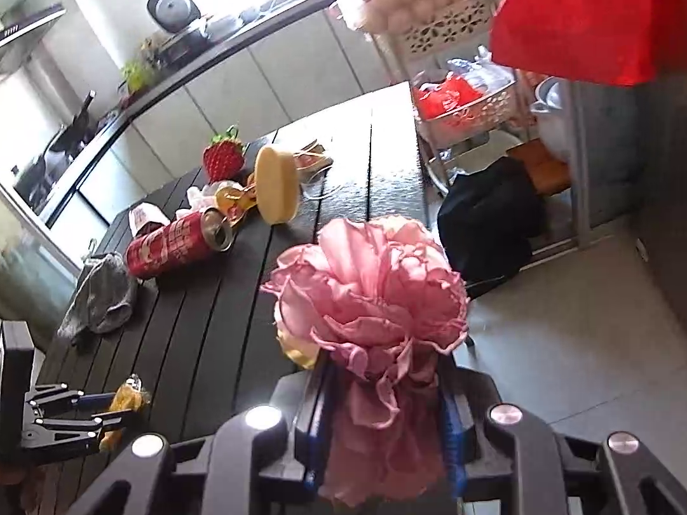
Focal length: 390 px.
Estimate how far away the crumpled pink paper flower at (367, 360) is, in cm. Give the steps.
Physical span ≈ 4.4 cm
Endpoints: (312, 374), (467, 335)
Span in the image = √((467 - 312)² + (374 - 335)²) = 160 px
Depth = focal length · physical span / span in the image = 390 · 4.4 / 160 = 10.7 cm
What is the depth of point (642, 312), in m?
0.85
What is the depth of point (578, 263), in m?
1.03
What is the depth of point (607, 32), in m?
0.49
